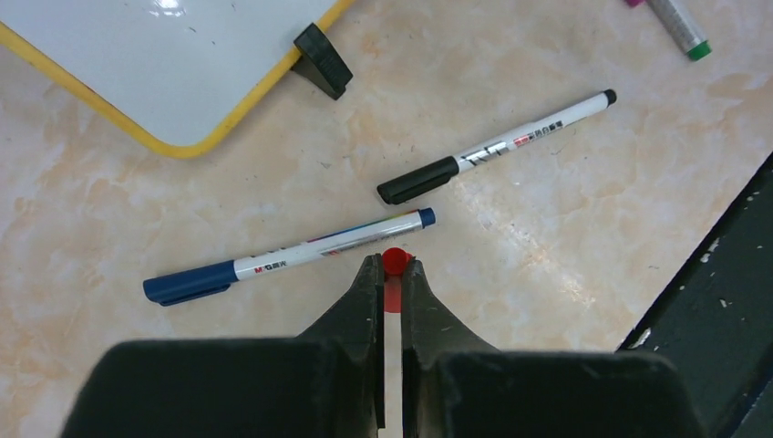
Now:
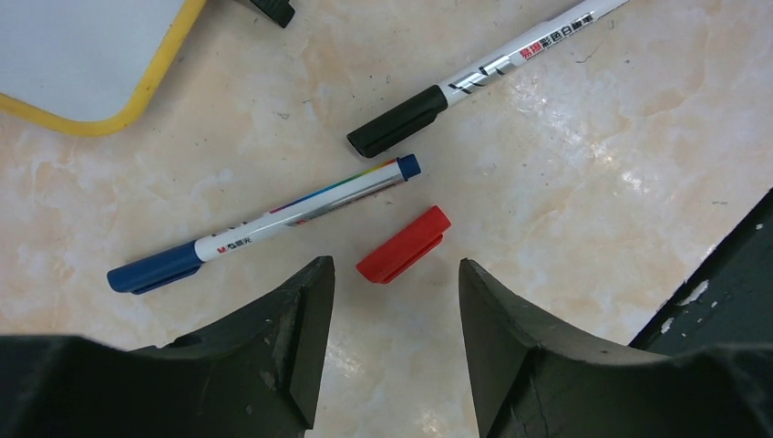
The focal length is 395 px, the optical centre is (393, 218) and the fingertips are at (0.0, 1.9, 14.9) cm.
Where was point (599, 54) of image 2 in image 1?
[566, 150]
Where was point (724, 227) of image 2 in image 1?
[658, 286]
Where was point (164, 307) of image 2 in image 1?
[186, 322]
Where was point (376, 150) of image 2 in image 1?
[399, 199]
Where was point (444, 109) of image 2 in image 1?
[456, 174]
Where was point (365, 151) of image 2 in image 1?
[392, 200]
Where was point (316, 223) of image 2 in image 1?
[345, 255]
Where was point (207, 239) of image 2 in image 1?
[246, 259]
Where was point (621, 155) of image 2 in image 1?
[583, 224]
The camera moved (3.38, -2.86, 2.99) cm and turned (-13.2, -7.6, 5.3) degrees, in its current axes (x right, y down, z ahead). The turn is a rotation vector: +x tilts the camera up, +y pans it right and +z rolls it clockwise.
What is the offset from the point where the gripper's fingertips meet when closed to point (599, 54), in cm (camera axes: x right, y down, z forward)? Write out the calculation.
Match in image 1: (566, 150)
Lens distortion: small
Without the rotation = (566, 150) rotated by (13.2, 7.6, -5.3) degrees = (637, 20)
Parallax in x = 637 − 599 = 38 px
Pixels from centre = 637 − 393 = 244 px
Depth = (focal length × move right − pixels from centre × move ahead) / parallax = (395 × 3.38 − 244 × 2.99) / 38 = (1335.1 − 729.56) / 38 = 605.54 / 38 = 15.9 cm
Right of the camera ≈ 8.4 cm
Down from the camera ≈ -6.7 cm
From the fingertips = (right, down, depth) − fingertips = (8.4, -6.7, 15.9) − (0.0, 1.9, 14.9) = (8.4, -8.6, 1.0) cm
Would the fingertips close on that exact spot? no
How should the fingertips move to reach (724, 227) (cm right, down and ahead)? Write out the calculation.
Match in image 1: (658, 286)
Lens distortion: small
Without the rotation = (658, 286) rotated by (13.2, 7.6, -5.3) degrees = (741, 167)
Parallax in y = 167 − 227 = -60 px
Pixels from centre = 167 − 218 = -51 px
Depth = (focal length × move down − pixels from centre × move ahead) / parallax = (395 × (-2.86) − (-51) × 2.99) / (-60) = (-1129.7 − (-152.49)) / (-60) = -977.21 / (-60) = 16.3 cm
Right of the camera ≈ 13.9 cm
Down from the camera ≈ 0.4 cm
From the fingertips = (right, down, depth) − fingertips = (13.9, 0.4, 16.3) − (0.0, 1.9, 14.9) = (13.9, -1.5, 1.4) cm
Would the fingertips close on that exact spot? no
